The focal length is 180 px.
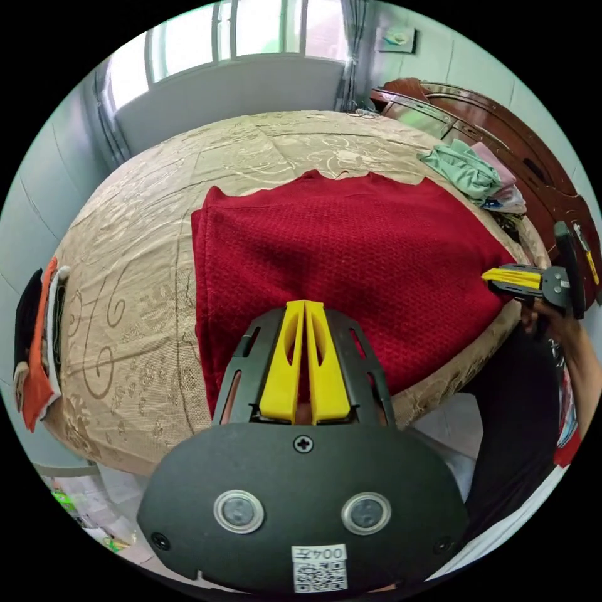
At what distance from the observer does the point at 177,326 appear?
187 millimetres

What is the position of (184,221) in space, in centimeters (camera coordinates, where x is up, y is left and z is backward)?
(16.4, 22.7, -27.0)

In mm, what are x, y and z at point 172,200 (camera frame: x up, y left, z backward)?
(254, 314, -308)

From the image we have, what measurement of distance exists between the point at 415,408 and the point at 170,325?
0.31 m

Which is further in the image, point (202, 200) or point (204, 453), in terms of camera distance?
point (202, 200)

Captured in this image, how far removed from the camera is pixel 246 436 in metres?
0.05

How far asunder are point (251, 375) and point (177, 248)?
0.922 feet

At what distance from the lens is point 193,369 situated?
0.17 metres

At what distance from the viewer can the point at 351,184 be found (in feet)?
0.98

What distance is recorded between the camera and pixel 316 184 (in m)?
0.29

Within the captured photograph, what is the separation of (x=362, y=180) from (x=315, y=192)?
137mm

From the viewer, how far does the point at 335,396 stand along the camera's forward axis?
0.221 feet

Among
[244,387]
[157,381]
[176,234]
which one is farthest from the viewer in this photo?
[176,234]

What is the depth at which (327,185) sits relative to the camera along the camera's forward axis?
0.943 ft

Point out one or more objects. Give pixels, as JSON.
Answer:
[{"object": "bed", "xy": [138, 251]}, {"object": "red sweater", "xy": [351, 251]}]

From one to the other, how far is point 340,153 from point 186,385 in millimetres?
658

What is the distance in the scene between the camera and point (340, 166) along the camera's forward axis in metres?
0.37

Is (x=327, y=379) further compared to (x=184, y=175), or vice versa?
(x=184, y=175)
